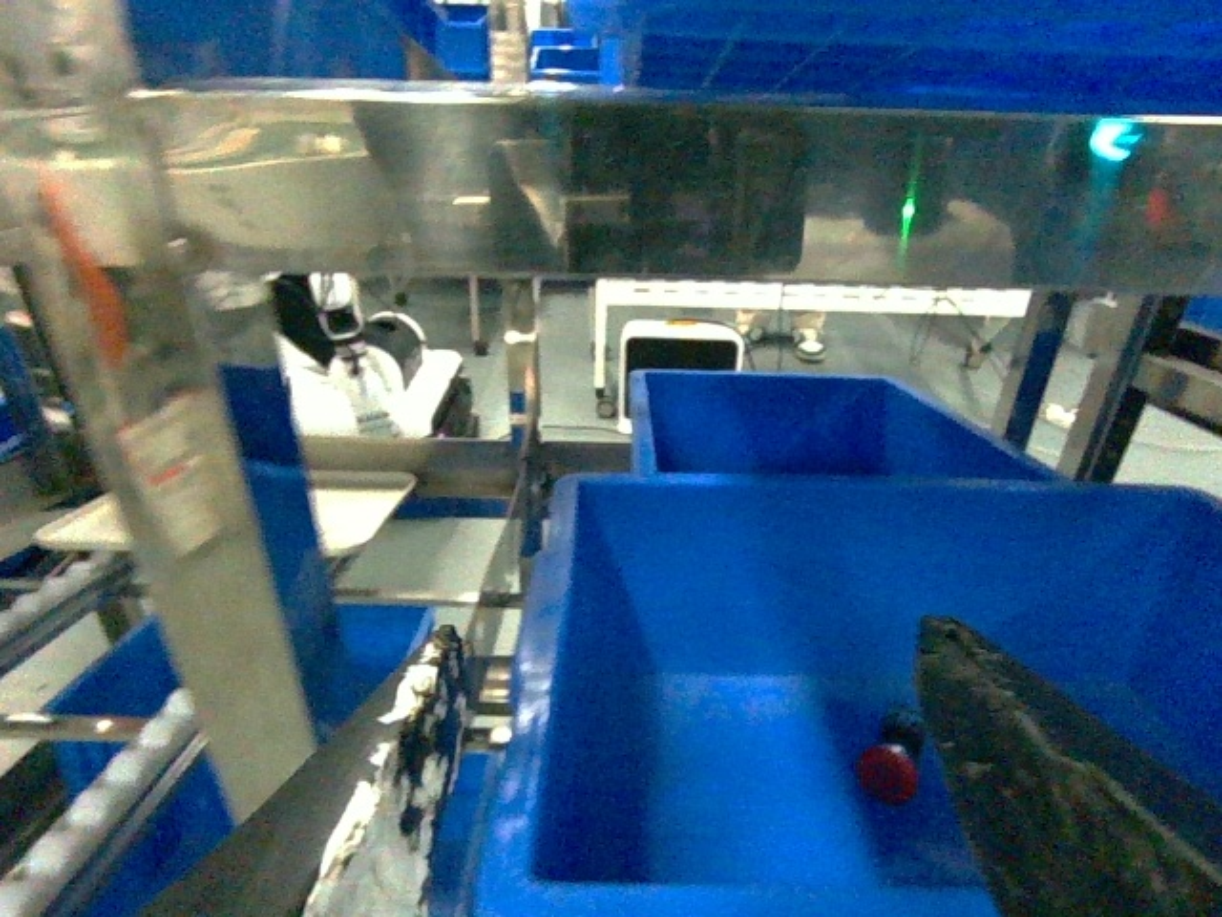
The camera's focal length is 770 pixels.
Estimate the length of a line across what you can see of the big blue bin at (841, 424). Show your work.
Physical span ~ 34.7 cm
Edges: (634, 421), (973, 427)
Span in pixels = sqrt((973 - 634)**2 + (427 - 421)**2) = 339 px
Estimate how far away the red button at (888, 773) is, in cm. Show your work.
Physical span ~ 3.6 cm
Edges: (869, 793), (907, 755)
Span in pixels = sqrt((907 - 869)**2 + (793 - 755)**2) = 54 px
Depth = focal length * physical span / span in pixels = 770 * 3.6 / 54 = 51.3 cm
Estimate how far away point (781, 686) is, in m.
0.597
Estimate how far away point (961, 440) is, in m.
0.795
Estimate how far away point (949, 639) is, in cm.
9.3
